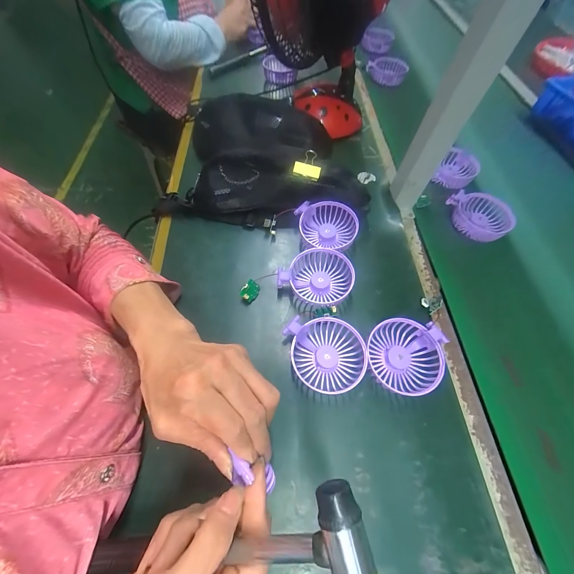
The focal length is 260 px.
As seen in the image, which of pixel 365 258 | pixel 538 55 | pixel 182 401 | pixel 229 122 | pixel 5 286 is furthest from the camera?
pixel 538 55

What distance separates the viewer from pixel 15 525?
0.17 metres

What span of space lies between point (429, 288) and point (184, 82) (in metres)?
0.82

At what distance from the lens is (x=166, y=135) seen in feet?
2.65

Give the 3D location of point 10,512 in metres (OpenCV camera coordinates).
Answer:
(-0.177, 0.144, 0.164)

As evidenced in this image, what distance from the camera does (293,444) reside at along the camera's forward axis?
0.958 ft

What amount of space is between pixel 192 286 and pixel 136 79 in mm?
725

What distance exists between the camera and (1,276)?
204 mm

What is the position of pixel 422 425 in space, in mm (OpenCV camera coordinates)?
(157, 161, 298)

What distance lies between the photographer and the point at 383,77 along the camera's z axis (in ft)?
2.20

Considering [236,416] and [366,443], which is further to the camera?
[366,443]

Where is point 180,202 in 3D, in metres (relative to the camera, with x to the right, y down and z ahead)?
(-0.184, -0.146, 0.445)

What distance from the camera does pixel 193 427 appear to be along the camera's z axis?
19.7cm

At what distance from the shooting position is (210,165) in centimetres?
39.5

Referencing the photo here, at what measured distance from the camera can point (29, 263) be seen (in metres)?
0.22

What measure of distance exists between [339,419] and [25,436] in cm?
27.8

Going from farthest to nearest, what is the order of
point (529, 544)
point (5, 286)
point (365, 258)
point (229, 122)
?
1. point (229, 122)
2. point (365, 258)
3. point (529, 544)
4. point (5, 286)

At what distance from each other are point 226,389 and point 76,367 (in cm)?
13.7

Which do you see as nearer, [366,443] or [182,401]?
[182,401]

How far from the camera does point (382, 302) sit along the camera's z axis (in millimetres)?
375

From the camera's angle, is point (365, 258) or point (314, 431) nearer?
point (314, 431)

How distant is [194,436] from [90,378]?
113 millimetres

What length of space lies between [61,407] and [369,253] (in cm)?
40.3
